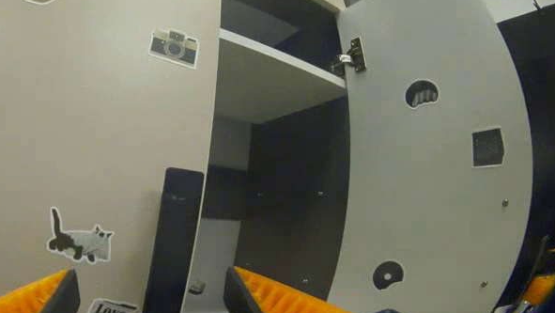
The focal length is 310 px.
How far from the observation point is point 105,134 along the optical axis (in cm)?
20.3

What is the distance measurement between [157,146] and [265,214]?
367 mm

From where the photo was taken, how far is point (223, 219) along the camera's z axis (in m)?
0.59

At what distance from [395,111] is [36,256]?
42.9 centimetres

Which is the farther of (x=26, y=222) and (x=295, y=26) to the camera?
(x=295, y=26)

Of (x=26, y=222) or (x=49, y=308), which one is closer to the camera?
(x=49, y=308)

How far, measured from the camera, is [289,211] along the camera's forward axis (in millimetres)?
520

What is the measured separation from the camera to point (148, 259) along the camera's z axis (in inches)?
8.61

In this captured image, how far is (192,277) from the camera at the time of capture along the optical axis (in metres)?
0.55

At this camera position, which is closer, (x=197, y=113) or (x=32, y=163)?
(x=32, y=163)

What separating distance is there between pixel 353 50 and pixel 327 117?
0.13 m

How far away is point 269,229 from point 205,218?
12.7cm

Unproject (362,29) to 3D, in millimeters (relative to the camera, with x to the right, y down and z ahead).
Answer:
(153, -213, 434)

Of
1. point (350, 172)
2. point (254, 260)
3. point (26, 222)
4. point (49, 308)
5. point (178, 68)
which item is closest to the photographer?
point (49, 308)

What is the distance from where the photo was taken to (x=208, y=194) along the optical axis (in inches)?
22.47

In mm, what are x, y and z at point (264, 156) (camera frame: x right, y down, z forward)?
(-26, 0, 597)

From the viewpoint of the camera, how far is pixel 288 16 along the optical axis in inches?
19.40

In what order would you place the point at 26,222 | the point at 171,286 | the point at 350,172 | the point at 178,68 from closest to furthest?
the point at 26,222 < the point at 171,286 < the point at 178,68 < the point at 350,172

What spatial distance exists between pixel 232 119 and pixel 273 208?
223 mm

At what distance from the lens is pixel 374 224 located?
381 millimetres

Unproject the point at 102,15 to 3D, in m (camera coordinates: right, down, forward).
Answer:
(-0.146, -0.146, 0.208)

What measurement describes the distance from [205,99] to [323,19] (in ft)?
1.17

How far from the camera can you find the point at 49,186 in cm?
17.1
